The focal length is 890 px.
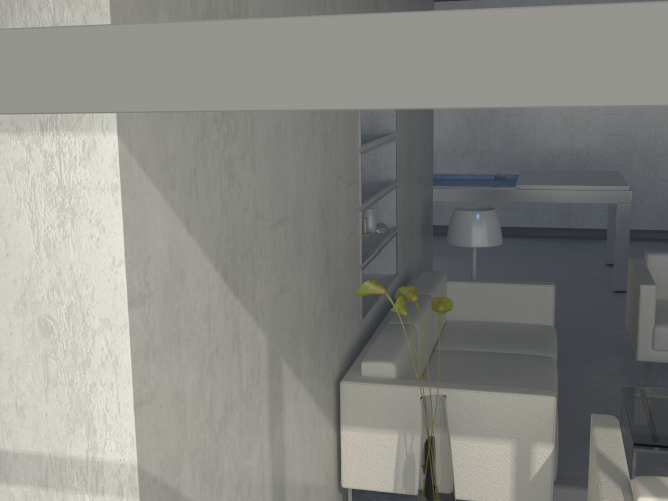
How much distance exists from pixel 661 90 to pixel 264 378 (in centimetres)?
222

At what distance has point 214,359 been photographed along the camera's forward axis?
219 centimetres

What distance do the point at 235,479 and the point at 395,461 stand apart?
3.91ft

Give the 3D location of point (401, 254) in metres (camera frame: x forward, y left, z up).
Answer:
(4.98, -0.38, -0.02)

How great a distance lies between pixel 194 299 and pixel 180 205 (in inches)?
9.1

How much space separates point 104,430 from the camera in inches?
70.1

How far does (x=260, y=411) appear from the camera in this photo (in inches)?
101

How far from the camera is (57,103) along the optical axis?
1.69 feet

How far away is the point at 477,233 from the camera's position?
17.7ft

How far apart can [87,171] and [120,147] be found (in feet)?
0.27

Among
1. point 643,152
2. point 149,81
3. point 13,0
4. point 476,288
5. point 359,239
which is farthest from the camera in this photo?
point 643,152

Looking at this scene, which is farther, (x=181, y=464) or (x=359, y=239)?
(x=359, y=239)

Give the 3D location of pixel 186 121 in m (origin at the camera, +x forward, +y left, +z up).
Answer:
(1.97, 0.33, 0.29)

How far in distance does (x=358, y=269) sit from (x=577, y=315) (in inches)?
127

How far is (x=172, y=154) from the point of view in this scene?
1.90 meters

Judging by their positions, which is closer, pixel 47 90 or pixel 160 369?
pixel 47 90

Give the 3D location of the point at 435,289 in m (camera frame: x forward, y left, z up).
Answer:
(4.64, -0.52, -0.20)

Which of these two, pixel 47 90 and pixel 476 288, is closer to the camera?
pixel 47 90

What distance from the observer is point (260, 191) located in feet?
8.19

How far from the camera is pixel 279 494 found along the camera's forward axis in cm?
277

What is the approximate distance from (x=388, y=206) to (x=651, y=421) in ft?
5.46

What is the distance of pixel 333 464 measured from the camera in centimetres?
349

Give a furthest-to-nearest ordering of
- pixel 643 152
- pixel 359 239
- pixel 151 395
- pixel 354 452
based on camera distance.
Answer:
pixel 643 152, pixel 359 239, pixel 354 452, pixel 151 395
